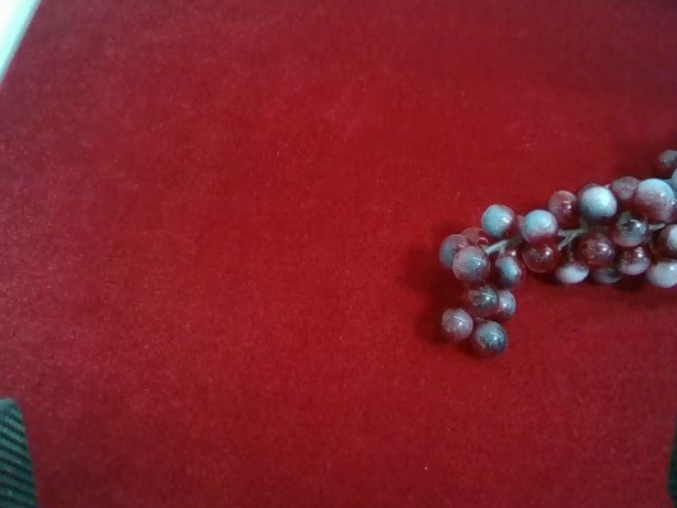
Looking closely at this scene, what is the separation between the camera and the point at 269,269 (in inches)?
16.67

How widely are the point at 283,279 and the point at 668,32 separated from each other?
325mm

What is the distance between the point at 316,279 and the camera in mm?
421

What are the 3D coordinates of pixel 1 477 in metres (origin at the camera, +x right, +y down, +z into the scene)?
(-0.047, 0.031, 0.109)

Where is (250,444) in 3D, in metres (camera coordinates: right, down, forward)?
(-0.042, 0.090, 0.367)

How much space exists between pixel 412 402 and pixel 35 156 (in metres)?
0.265

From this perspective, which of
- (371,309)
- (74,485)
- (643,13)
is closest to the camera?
(74,485)

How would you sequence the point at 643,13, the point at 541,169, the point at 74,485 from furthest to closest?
the point at 643,13 → the point at 541,169 → the point at 74,485

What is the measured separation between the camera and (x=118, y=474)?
0.358 metres

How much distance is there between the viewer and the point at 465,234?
41.3 centimetres

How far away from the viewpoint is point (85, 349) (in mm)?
393

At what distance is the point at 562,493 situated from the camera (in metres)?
0.359

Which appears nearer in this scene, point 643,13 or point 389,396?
point 389,396

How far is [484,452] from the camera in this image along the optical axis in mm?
369

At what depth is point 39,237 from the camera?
431mm

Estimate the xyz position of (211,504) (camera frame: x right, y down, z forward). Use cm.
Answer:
(-5.7, 11.3, 35.1)

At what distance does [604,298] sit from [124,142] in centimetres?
29.0

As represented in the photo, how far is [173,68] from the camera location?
508 mm

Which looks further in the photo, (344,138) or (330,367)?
(344,138)

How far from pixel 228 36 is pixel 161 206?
147 mm

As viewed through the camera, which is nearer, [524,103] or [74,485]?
[74,485]

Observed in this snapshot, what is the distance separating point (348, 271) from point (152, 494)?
0.496ft

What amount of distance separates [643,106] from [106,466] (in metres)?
0.381
